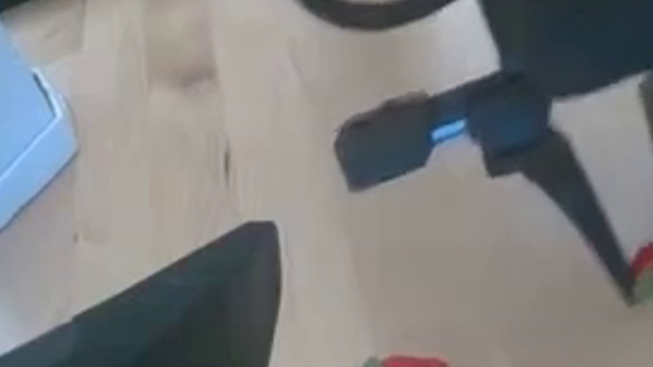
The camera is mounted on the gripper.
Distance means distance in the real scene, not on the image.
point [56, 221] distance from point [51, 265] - 32 mm
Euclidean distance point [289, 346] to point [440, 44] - 195 mm
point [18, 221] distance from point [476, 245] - 277 mm
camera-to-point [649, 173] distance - 328 mm
